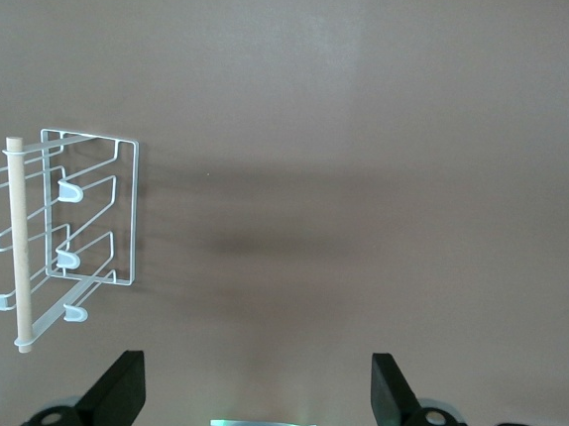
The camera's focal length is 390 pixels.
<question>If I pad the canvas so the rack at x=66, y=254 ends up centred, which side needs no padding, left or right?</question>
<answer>Right.</answer>
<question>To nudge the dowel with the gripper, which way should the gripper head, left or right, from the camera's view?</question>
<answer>Left.</answer>
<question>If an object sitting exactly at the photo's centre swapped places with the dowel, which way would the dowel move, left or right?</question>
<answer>Right.</answer>
